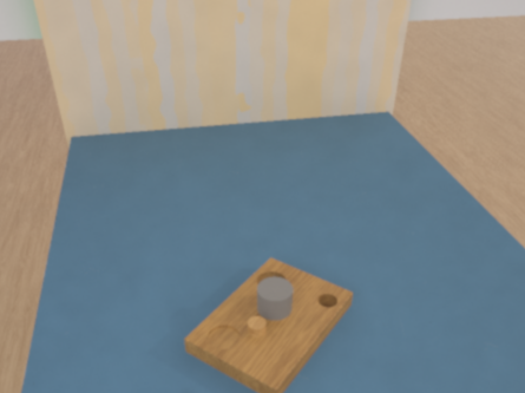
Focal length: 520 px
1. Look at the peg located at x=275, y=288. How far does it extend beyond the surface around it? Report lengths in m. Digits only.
0.033
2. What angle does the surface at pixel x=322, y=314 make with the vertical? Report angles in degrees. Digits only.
90
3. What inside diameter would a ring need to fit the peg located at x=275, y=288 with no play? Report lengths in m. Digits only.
0.045
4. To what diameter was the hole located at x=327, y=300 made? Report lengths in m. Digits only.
0.026
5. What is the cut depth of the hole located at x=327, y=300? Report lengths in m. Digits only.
0.019
